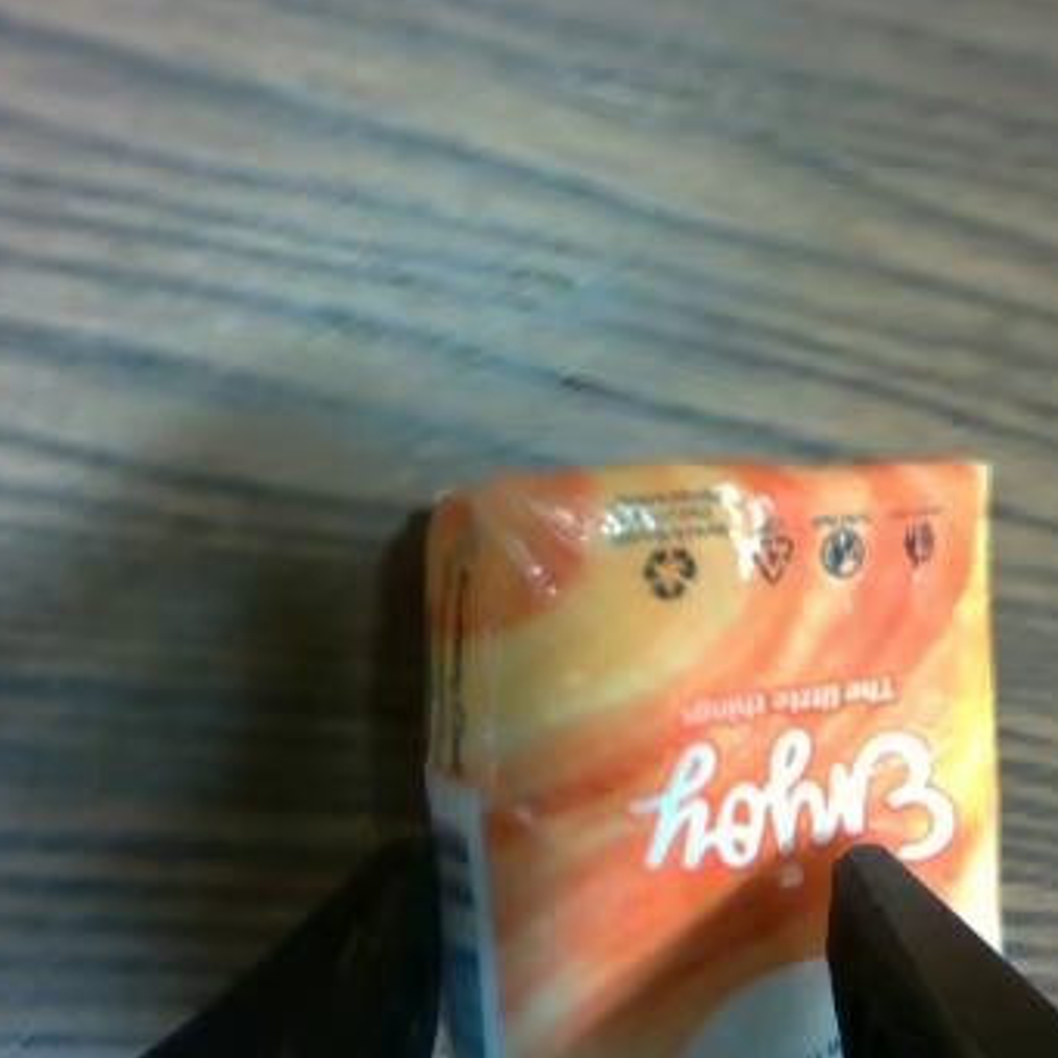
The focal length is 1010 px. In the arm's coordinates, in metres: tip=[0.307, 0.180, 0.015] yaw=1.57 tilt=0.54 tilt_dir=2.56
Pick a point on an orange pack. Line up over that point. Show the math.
Orange pack: pixel (733, 746)
Where the gripper would land: (643, 893)
Error right in the picture: about 0.005 m
Error up in the picture: about 0.016 m
Picture right, in the arm's axes = (cos(yaw), sin(yaw)) = (cos(1.57), sin(1.57)) = (0.001, 1.000)
Picture up, in the arm's axes = (-sin(yaw), cos(yaw)) = (-1.000, 0.001)
Move = error right * picture right + error up * picture up = 0.005 * (0.001, 1.000) + 0.016 * (-1.000, 0.001) = (-0.016, 0.005) m
Target = tip + move = (0.307, 0.180) + (-0.016, 0.005) = (0.291, 0.185) m
Distance to move = sqrt((-0.016)^2 + 0.005^2) = 0.017 m
Lined up before moving (within 0.02 m)? 0.017 < 0.02, so yes
